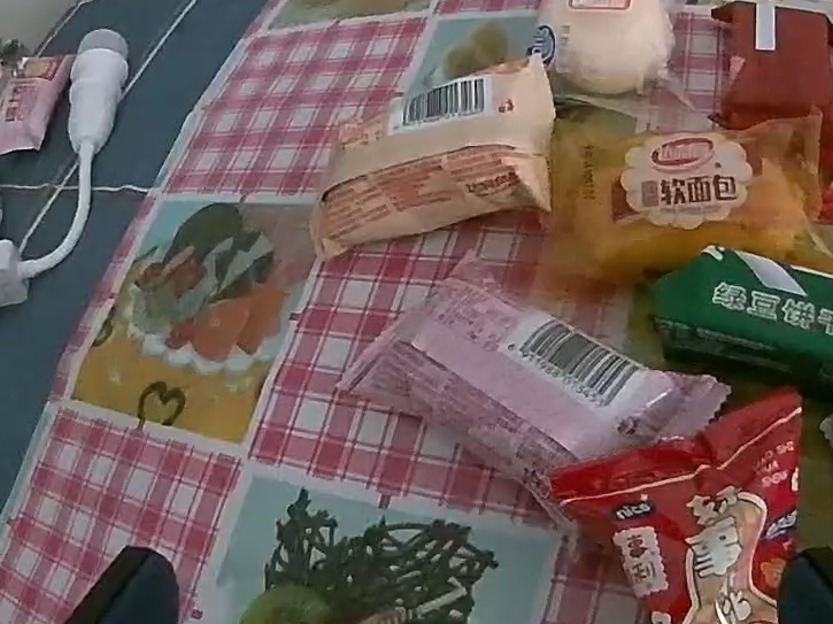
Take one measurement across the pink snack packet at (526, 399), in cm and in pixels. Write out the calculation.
Physical span ≈ 4.6 cm
Edge pixels: (489, 463), (570, 326)
Span in pixels = √((570 - 489)² + (463 - 326)²) = 159 px
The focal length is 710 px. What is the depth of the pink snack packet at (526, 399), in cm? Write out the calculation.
Depth = focal length × physical span / span in pixels = 710 × 4.6 / 159 = 20.5 cm
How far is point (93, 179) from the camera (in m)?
0.376
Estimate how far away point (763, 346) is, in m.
0.186
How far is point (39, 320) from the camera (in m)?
0.333
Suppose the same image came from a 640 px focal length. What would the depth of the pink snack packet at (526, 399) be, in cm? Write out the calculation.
Depth = focal length × physical span / span in pixels = 640 × 4.6 / 159 = 18.5 cm
